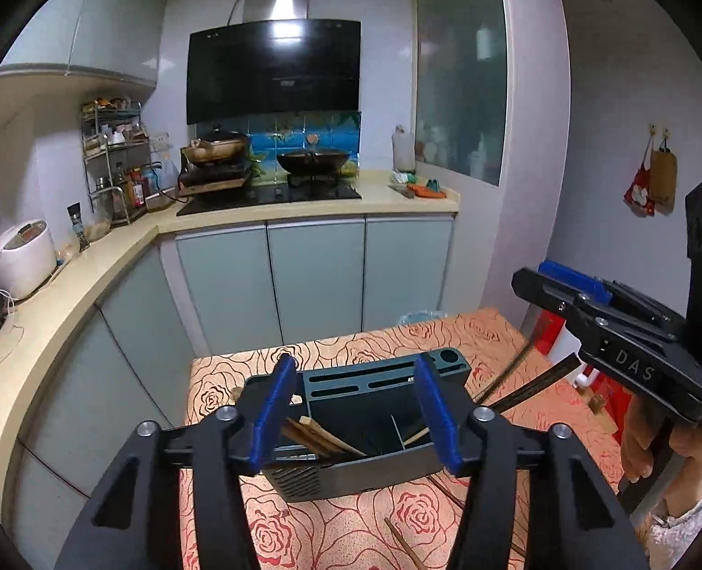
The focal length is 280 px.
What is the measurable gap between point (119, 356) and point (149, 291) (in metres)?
0.299

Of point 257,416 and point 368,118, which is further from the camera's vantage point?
point 368,118

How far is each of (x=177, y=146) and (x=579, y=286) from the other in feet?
5.419

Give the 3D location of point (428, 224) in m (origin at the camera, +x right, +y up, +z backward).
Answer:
(0.311, 0.245, -1.087)

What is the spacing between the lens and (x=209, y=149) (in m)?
0.916

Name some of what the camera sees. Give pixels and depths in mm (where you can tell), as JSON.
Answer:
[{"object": "rose-patterned table", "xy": [335, 535]}, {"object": "loose wooden chopstick", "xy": [406, 549]}, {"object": "dark green utensil holder", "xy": [375, 426], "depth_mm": 259}]

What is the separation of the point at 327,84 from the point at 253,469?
1.449m

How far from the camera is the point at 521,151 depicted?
70.7 cm

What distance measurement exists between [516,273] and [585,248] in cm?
219.4

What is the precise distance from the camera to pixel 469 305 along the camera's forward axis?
3.496 ft

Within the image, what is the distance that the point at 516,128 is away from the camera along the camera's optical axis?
0.664 meters

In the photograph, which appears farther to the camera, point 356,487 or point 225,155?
point 225,155

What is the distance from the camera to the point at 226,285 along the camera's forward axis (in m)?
1.042

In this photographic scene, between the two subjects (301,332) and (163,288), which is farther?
(301,332)

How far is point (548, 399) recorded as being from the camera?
1.218ft

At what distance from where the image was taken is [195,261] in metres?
0.961

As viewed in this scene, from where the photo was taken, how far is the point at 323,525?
23.3 cm

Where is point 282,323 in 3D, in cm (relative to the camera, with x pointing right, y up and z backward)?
(-29.9, -16.6, -119.2)
